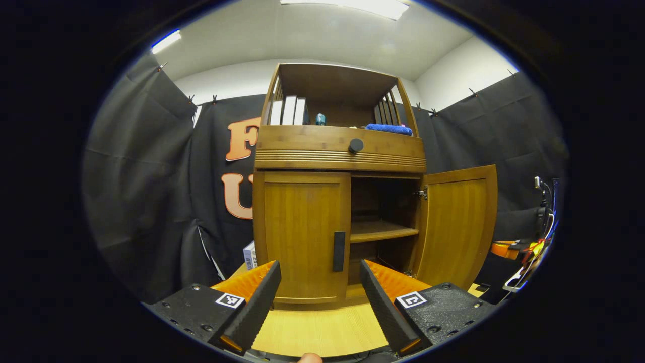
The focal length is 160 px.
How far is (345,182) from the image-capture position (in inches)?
18.18

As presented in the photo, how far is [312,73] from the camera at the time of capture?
25.23 inches

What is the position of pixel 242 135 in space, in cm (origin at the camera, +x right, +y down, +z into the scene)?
(-52.2, -35.8, 92.9)

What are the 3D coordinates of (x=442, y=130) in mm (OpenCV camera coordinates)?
(973, -486, 958)

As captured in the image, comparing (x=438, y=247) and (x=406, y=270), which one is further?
(x=406, y=270)

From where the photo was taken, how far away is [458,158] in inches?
35.41

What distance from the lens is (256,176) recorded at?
0.425 meters

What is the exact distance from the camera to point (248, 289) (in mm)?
85

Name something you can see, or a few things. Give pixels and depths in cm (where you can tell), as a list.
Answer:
- dark vertical handle [339,251]: 43.9 cm
- light wooden table [322,327]
- shelf [383,231]: 54.7 cm
- blue cloth [389,129]: 52.4 cm
- wooden shoe cabinet [340,151]: 46.0 cm

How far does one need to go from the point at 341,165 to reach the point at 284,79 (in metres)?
0.657

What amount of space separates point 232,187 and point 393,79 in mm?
1187

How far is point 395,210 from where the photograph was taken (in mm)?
670

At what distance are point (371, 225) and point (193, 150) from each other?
1.184 m

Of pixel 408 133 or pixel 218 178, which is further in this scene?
pixel 218 178

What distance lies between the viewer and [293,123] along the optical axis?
1.744ft

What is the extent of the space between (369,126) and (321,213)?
0.385 metres

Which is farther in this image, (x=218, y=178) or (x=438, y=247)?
(x=218, y=178)

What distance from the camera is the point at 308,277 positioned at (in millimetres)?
436
